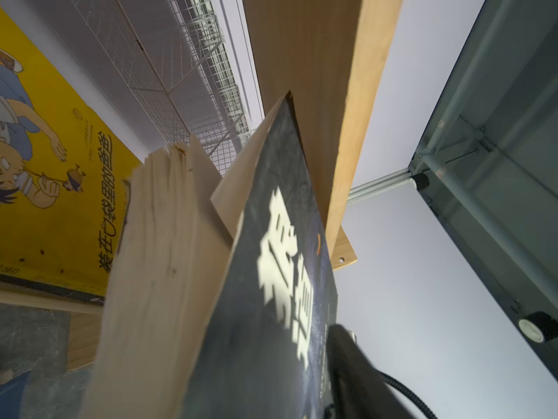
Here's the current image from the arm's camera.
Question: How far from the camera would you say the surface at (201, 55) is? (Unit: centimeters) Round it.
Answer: It's roughly 39 cm from the lens.

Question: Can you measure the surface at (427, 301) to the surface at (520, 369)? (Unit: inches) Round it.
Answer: The distance is about 9 in.

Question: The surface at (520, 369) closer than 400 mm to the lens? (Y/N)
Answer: N.

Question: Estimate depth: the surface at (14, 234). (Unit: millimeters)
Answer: Approximately 114 mm.

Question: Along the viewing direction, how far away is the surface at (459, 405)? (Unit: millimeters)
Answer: Maybe 645 mm.

